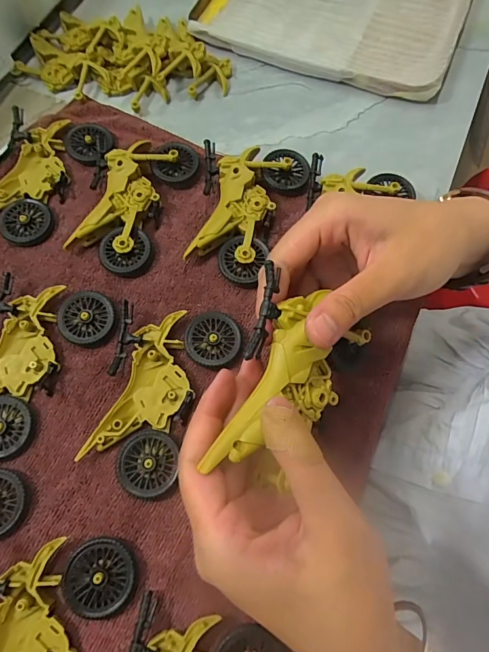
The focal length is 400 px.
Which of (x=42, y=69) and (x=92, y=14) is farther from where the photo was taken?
(x=92, y=14)

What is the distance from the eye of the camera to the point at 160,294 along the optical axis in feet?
0.93

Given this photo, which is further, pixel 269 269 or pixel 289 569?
pixel 269 269

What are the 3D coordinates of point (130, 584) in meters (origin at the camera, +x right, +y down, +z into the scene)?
(-0.061, 0.137, 0.213)

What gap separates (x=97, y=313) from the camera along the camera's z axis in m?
0.27

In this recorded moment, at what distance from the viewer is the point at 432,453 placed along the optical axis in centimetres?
30.3

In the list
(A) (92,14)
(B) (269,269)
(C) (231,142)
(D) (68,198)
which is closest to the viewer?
(B) (269,269)

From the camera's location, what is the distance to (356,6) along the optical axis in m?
0.40

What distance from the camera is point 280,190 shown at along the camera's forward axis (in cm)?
30.9

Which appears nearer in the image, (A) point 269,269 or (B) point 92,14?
(A) point 269,269

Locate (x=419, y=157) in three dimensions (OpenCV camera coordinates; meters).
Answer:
(0.147, -0.141, 0.336)

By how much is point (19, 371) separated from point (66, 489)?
0.262 ft

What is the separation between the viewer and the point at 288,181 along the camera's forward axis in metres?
0.31

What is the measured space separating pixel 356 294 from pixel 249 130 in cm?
22.6

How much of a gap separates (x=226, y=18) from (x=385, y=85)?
168mm

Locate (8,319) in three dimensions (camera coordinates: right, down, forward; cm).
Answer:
(-15.4, -0.5, 26.3)

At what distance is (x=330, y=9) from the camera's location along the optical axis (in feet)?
1.30

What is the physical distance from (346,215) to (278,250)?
0.120 feet

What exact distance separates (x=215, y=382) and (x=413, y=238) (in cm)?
11.5

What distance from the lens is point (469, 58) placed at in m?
0.38

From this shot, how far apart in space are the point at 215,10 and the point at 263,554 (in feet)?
1.50

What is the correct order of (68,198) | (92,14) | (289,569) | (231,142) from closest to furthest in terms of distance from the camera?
(289,569) < (68,198) < (231,142) < (92,14)

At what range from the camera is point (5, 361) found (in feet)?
0.84
